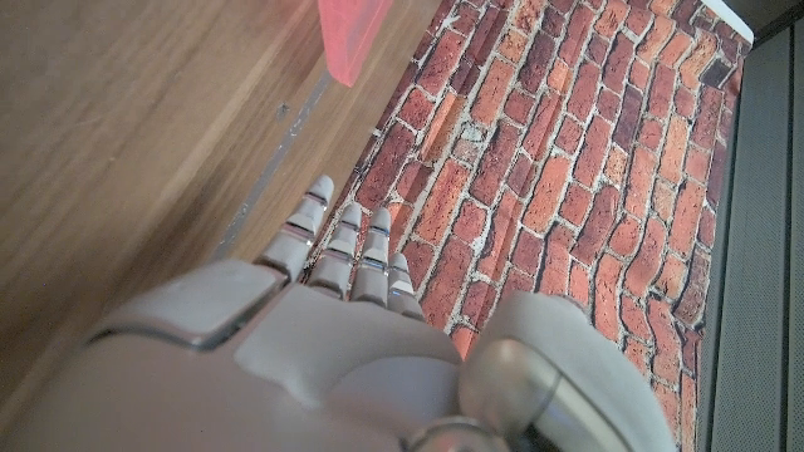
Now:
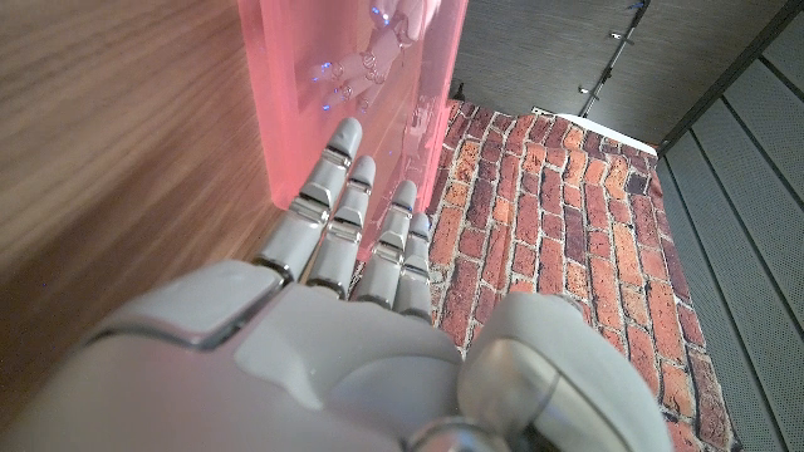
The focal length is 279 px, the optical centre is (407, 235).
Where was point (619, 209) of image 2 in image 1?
[686, 100]
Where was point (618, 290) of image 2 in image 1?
[653, 184]
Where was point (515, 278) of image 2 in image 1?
[555, 152]
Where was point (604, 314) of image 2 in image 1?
[632, 203]
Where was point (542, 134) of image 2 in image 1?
out of view
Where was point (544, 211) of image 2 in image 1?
[604, 86]
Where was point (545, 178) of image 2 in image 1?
[616, 47]
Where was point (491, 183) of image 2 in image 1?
[554, 41]
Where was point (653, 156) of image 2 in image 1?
[749, 43]
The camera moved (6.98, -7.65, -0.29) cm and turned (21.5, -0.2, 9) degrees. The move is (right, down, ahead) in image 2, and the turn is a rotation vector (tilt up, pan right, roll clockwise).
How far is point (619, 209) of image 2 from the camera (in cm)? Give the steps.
In image 1: (686, 100)
Lens distortion: small, but non-square pixels can throw off triangulation
Estimated depth ≈ 84.3 cm
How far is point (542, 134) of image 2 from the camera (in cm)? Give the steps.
In image 1: out of view, so can't triangulate
Estimated depth ≈ 99.3 cm
